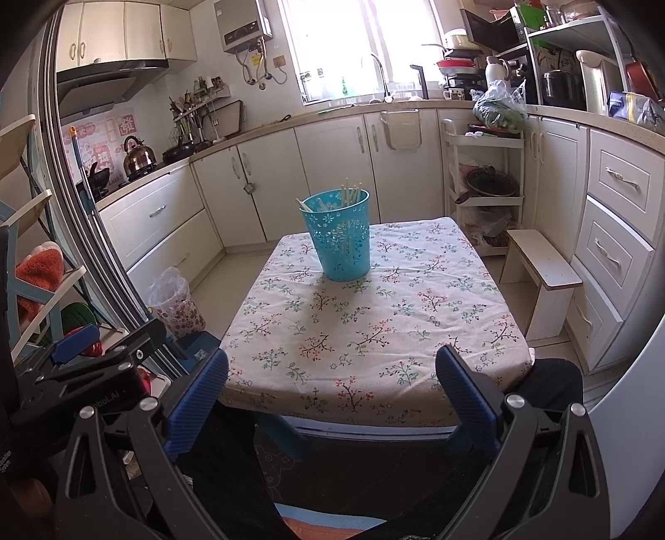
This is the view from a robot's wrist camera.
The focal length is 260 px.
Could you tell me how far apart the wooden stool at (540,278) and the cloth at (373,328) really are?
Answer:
25.4 in
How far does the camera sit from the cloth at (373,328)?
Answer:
15.6 in
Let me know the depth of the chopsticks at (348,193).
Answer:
19.7 in
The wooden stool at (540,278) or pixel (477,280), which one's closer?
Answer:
pixel (477,280)
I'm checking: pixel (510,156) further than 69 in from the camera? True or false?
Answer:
false
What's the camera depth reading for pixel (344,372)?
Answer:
13.2 in
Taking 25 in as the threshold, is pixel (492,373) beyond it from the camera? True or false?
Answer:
false
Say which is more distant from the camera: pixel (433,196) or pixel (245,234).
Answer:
pixel (245,234)
